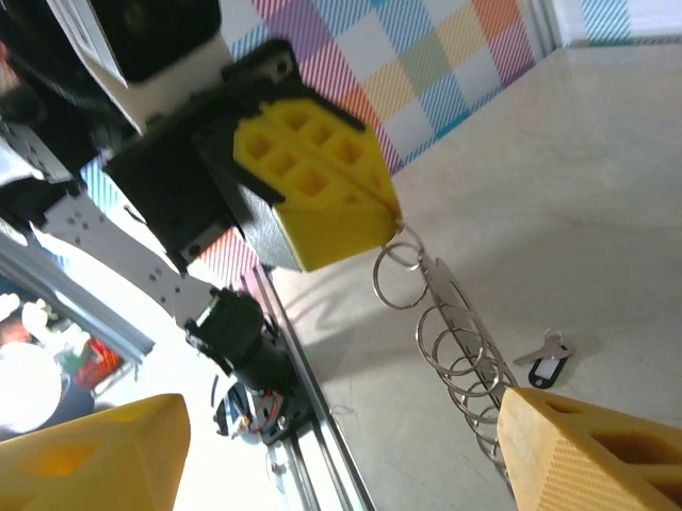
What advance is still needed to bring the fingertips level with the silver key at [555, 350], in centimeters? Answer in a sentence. The axial distance from the jaws to the silver key at [555, 350] is 23.5 centimeters.
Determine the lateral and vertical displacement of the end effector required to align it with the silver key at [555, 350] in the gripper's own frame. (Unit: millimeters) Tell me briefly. Go 197 millimeters to the right and 171 millimeters down.
